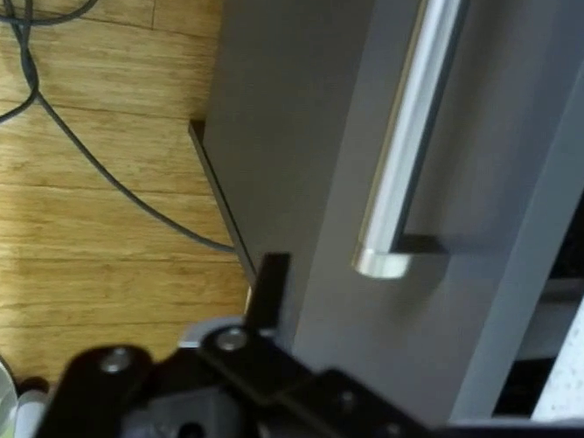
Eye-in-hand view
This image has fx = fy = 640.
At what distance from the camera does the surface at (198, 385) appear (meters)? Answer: Its depth is about 0.113m.
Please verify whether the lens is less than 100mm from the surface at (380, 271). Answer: no
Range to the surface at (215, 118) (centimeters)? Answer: The surface at (215, 118) sits about 91.7cm away.
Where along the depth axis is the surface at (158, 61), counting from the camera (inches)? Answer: It's roughly 39.3in from the lens.
